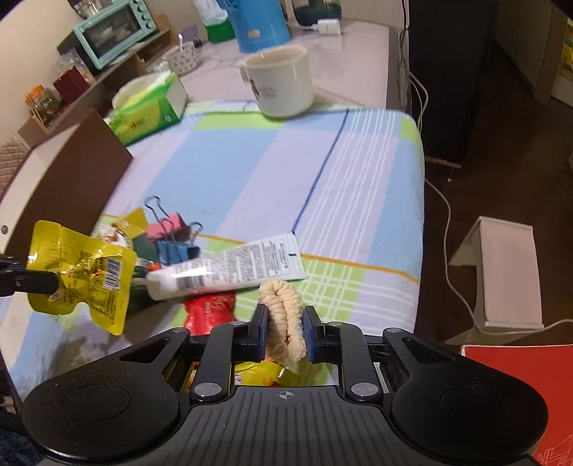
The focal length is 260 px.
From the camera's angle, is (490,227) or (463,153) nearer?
(490,227)

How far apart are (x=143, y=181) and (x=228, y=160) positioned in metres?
0.137

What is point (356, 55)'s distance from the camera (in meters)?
0.406

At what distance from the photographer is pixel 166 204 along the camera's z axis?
301 mm

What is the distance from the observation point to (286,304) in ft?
0.431

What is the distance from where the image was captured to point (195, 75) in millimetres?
514

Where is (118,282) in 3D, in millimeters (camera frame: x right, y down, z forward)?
(-132, 28, 184)

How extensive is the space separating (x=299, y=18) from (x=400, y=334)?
0.748 m

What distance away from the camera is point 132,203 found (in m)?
0.321

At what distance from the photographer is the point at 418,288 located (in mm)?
208

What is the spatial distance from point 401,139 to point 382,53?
0.297 m

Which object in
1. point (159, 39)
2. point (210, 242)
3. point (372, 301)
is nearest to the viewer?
point (372, 301)

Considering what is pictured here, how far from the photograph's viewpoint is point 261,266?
22.5 cm

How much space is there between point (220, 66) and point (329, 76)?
292mm

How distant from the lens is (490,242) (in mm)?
595

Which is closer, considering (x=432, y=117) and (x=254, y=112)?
(x=254, y=112)

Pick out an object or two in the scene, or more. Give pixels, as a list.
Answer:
- cream hair tie [282, 315]

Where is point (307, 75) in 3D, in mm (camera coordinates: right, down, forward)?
(29, -214, 284)
